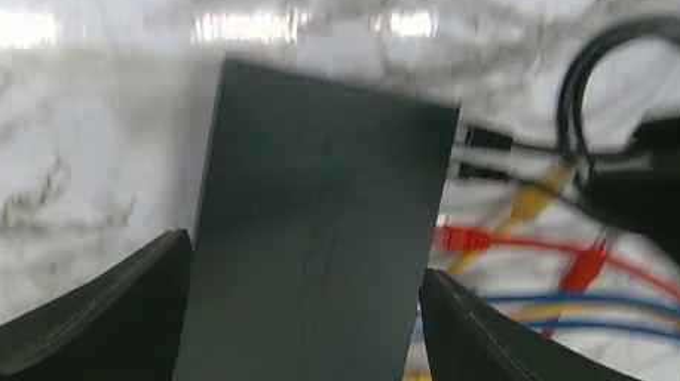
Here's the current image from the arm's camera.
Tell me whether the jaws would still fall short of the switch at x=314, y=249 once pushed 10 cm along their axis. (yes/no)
no
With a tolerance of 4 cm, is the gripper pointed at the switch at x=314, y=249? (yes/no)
no
